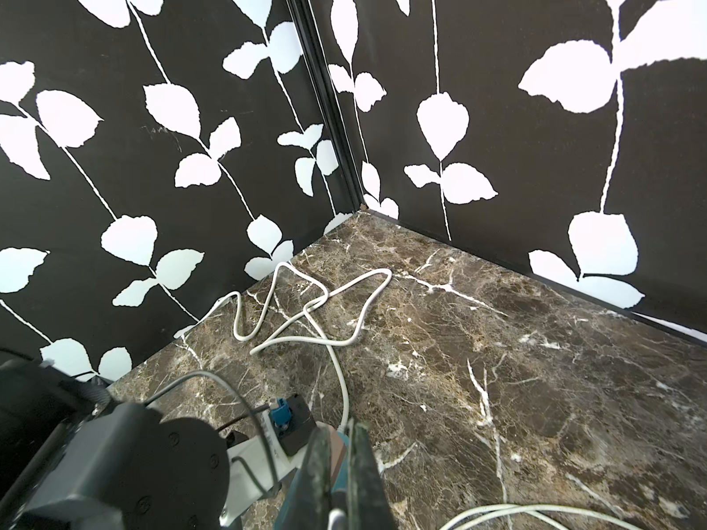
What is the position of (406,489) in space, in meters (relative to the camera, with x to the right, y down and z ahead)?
(0.055, 0.221, 0.313)

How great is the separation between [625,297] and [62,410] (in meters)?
0.585

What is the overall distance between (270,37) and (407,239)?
0.463 m

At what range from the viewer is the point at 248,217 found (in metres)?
0.678

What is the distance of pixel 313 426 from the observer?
23.9 cm

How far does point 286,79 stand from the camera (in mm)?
628

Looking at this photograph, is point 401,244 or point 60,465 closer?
point 60,465

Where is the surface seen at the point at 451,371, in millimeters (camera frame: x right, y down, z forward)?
(126, 131, 396)

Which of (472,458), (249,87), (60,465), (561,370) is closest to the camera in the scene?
(60,465)

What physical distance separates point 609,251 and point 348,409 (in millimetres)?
382

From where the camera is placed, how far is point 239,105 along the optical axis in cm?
59.2

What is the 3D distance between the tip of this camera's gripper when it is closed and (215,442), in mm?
111

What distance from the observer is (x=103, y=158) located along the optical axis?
493mm

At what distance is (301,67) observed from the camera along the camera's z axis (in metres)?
0.637

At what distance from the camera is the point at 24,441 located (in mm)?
142

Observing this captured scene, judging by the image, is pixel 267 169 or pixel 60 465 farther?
pixel 267 169

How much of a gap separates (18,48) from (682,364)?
91.6 cm

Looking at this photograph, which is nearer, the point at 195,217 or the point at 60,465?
the point at 60,465

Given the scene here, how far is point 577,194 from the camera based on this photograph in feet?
1.289

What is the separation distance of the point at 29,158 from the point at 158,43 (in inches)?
10.63

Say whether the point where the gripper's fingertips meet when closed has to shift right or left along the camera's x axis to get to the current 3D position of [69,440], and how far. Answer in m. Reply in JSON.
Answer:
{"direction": "left", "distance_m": 0.152}

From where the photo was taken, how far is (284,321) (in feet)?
1.819

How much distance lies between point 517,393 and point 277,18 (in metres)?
0.714

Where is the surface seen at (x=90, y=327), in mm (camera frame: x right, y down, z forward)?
(-532, 119, 561)

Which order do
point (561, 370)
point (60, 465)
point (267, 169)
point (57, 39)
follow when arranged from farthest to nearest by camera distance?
point (267, 169), point (57, 39), point (561, 370), point (60, 465)

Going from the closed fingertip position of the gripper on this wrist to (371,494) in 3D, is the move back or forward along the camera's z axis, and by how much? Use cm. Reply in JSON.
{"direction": "back", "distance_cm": 2.8}

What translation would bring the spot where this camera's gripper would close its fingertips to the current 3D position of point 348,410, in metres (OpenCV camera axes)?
(-0.002, 0.126, 0.292)
